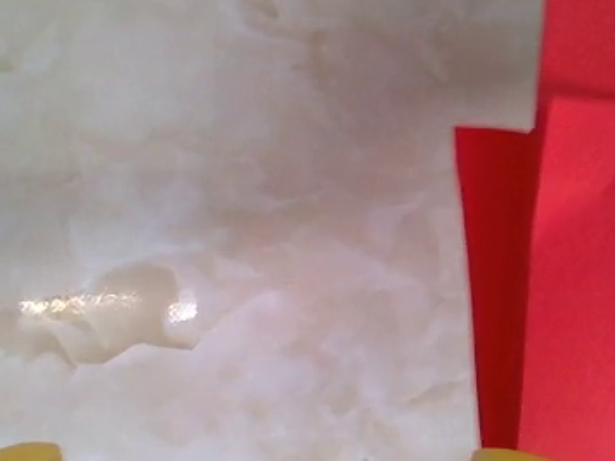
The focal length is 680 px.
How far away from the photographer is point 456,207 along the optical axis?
25.2cm

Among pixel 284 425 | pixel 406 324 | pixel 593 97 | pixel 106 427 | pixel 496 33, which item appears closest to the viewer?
pixel 593 97

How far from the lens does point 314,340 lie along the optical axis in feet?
0.73

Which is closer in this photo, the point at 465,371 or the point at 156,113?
the point at 156,113

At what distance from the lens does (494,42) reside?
0.27 meters

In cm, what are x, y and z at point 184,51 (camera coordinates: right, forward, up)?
(-3.8, 20.8, 5.5)

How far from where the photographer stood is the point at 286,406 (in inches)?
8.48

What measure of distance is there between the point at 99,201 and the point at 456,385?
140 millimetres

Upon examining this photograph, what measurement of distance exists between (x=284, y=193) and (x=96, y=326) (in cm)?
7.2

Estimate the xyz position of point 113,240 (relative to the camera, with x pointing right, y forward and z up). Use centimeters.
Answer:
(-5.6, 19.4, -0.3)

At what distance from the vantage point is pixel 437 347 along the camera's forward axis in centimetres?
24.4

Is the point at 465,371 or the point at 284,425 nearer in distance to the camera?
the point at 284,425

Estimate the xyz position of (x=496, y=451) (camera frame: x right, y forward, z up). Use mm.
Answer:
(24, 89, -28)

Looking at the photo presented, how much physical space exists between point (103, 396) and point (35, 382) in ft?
0.06

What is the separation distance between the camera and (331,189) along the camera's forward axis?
0.751 feet

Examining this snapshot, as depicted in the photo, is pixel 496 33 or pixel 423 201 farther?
pixel 496 33

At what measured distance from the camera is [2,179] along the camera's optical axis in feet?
0.60

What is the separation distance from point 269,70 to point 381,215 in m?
0.06

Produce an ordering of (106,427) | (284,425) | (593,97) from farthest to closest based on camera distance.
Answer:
1. (284,425)
2. (106,427)
3. (593,97)

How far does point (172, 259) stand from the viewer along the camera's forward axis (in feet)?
0.66

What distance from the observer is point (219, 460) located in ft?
0.67

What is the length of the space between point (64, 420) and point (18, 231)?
54 mm

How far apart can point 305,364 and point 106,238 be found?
0.07m
